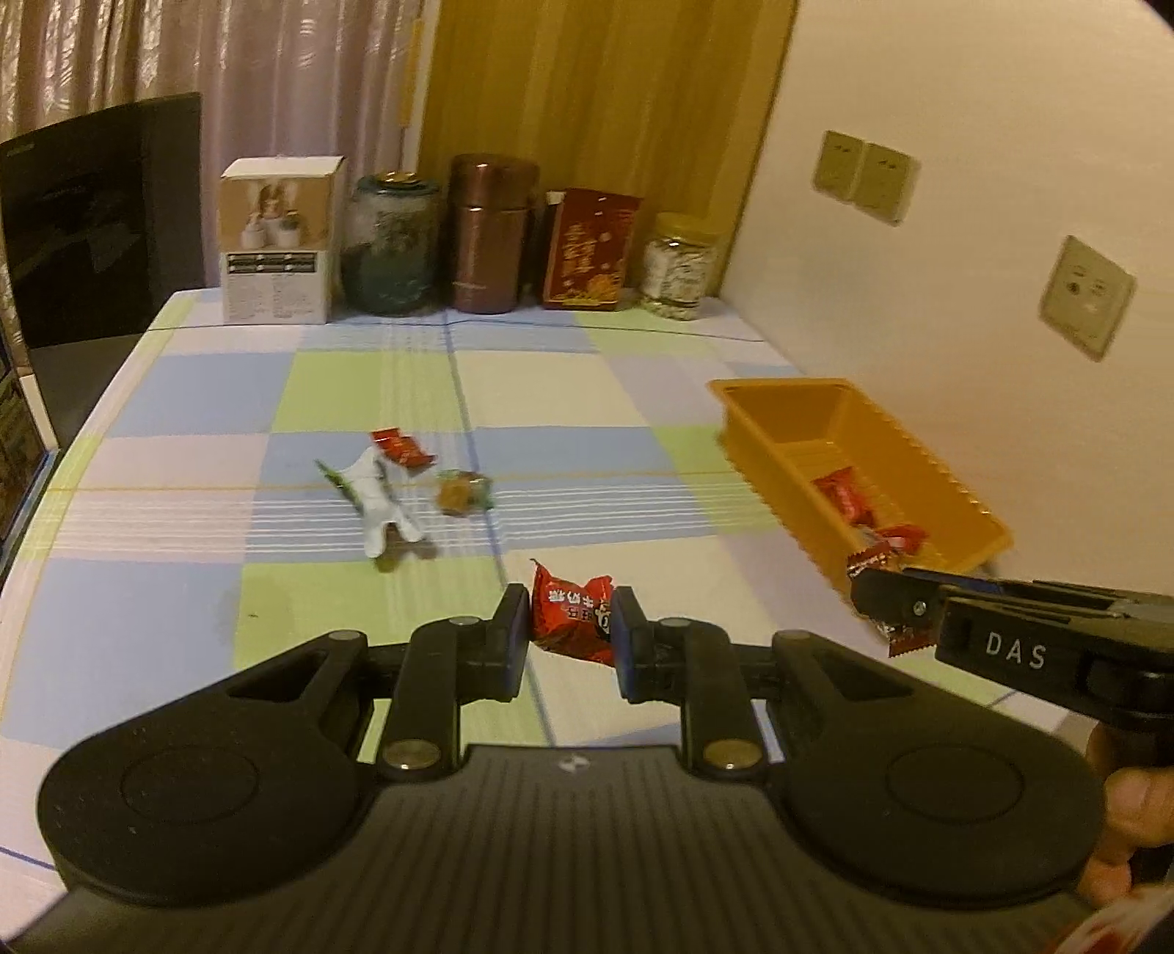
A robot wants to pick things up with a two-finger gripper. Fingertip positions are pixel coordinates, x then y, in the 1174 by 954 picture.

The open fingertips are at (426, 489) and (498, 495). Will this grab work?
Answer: Yes

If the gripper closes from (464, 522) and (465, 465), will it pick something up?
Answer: Yes

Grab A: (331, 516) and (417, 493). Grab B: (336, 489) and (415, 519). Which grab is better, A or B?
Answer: A

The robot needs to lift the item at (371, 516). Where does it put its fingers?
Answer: [[343, 515], [407, 497]]

